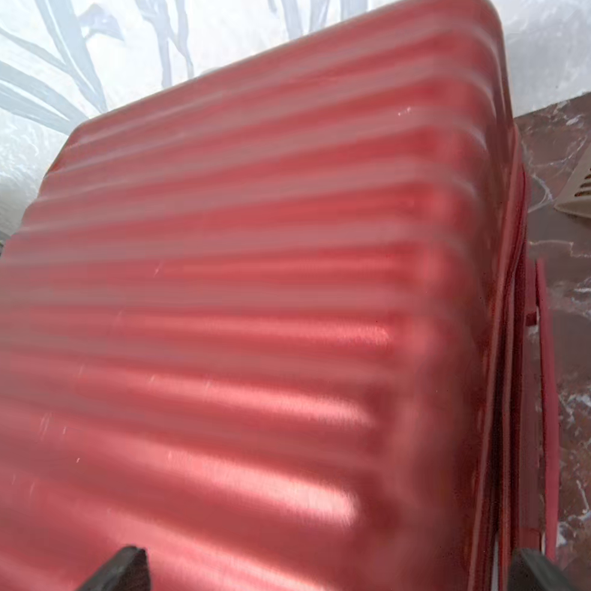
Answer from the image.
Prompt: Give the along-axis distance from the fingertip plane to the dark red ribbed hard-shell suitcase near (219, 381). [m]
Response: 0.075m

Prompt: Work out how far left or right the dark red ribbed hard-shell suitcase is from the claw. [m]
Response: 0.044m to the left

